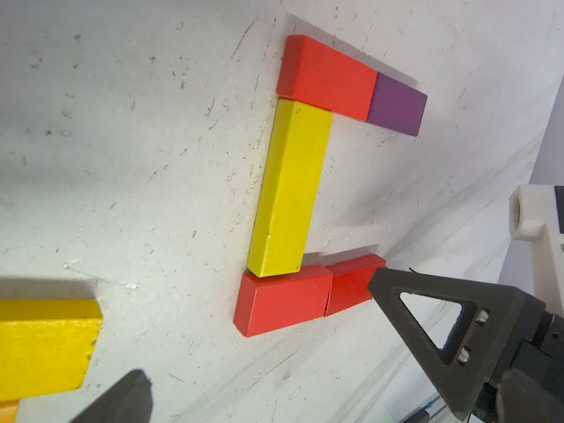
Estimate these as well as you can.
Please give the horizontal and the vertical move that line up the jaws with the dark purple block at <397, 102>. Answer in mm.
right by 45 millimeters and up by 34 millimeters

If the end effector travels 54 millimeters straight along where it's pointed, does it stop short of the red block at <280, 301>? (Y/N)
Y

Please check if the fingers are aligned to the red block at <280, 301> within 37 millimeters. (Y/N)
N

